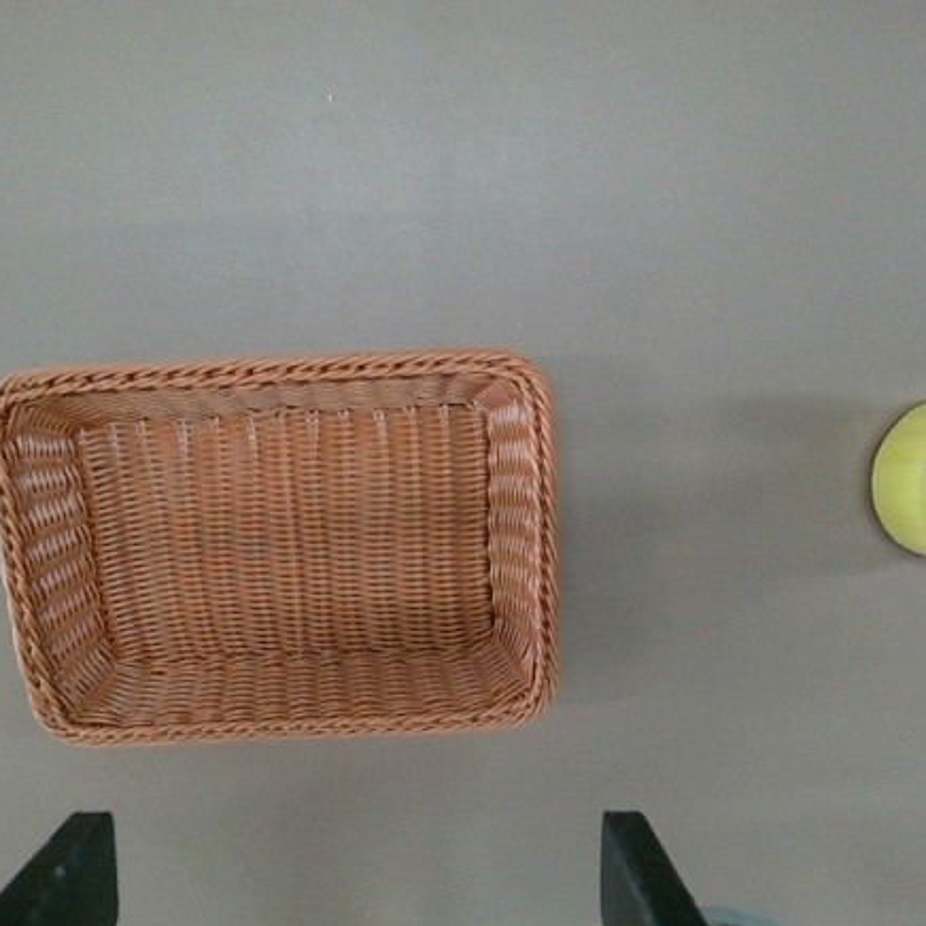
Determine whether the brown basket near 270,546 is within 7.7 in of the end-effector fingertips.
No.
